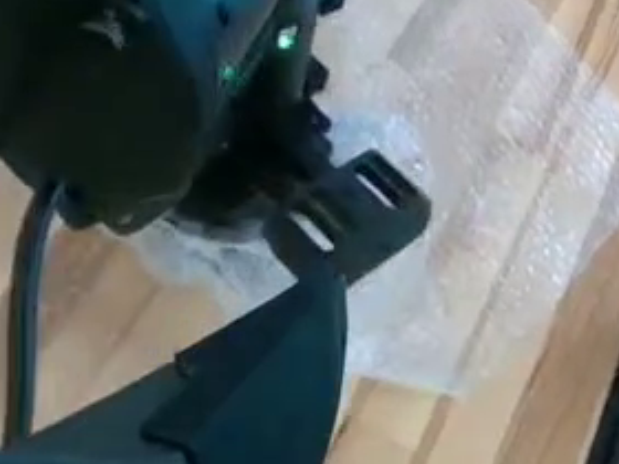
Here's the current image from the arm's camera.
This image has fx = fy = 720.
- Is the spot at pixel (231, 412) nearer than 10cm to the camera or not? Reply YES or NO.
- YES
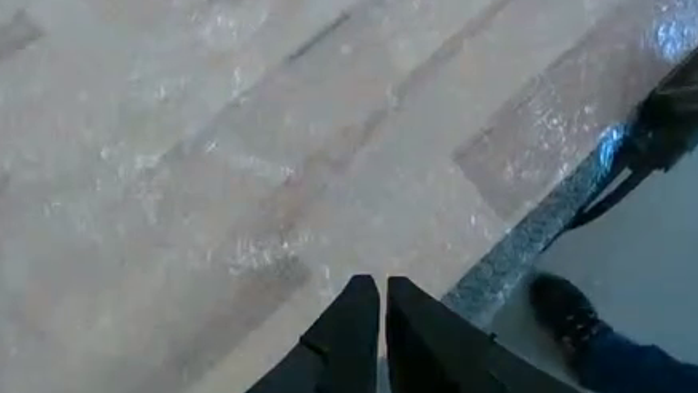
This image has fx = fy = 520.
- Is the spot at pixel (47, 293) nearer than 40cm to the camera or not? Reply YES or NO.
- YES
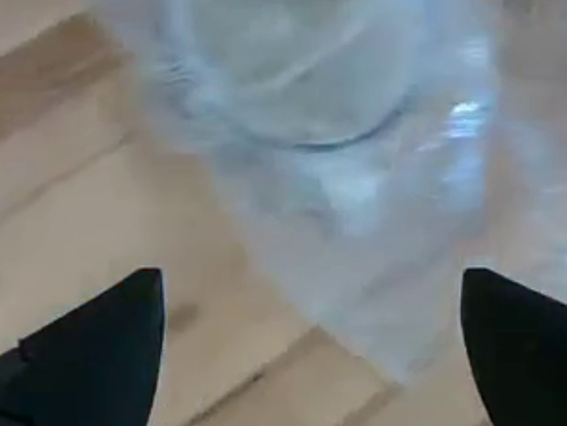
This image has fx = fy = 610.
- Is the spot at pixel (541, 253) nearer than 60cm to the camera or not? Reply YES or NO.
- YES
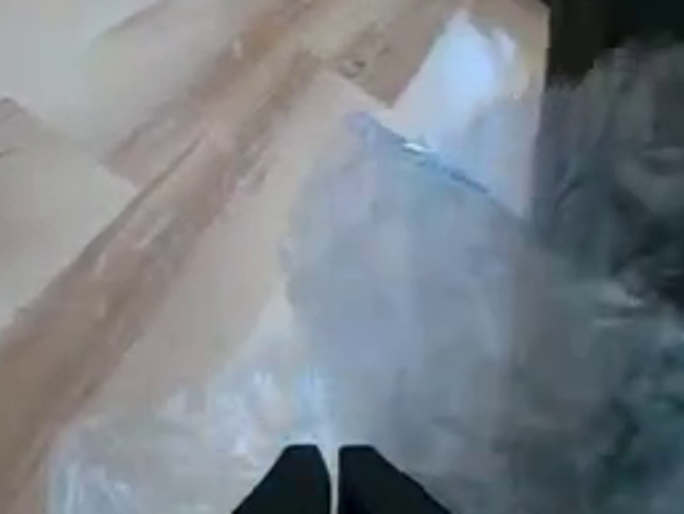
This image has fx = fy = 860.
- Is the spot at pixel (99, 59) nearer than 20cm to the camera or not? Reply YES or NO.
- NO
